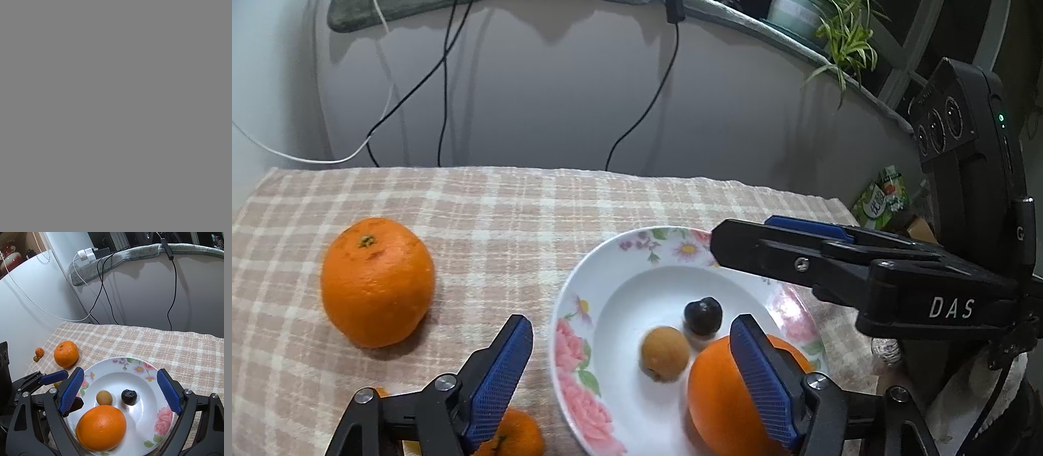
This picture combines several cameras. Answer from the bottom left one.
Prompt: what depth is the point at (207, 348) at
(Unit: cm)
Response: 15.5

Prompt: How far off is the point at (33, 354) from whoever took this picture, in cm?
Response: 40.1

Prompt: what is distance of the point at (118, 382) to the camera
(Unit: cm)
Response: 18.6

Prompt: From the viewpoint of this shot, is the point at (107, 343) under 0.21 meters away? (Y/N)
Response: N.

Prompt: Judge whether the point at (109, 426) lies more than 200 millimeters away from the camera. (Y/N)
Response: N.

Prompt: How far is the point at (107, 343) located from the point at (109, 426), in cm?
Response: 20.9

